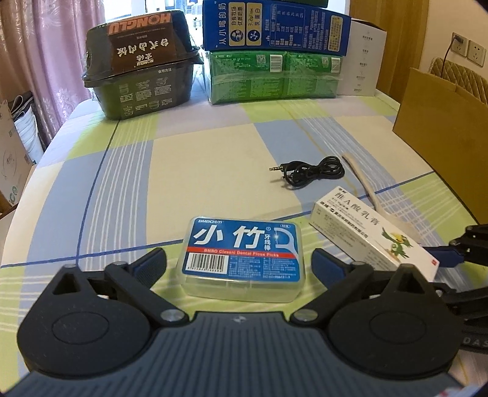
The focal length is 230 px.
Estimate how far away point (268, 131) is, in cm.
31.0
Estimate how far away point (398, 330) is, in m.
0.044
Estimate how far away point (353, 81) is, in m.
0.422
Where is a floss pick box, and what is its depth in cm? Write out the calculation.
Pixel: (242, 258)
Edge pixels: (179, 255), (304, 264)
Size in the image = sqrt((304 - 179)^2 + (264 - 255)^2) = 125 px
True size: about 8.2 cm
Distance from the camera = focal length * true size / size in the image = 230 * 8.2 / 125 = 15.1 cm
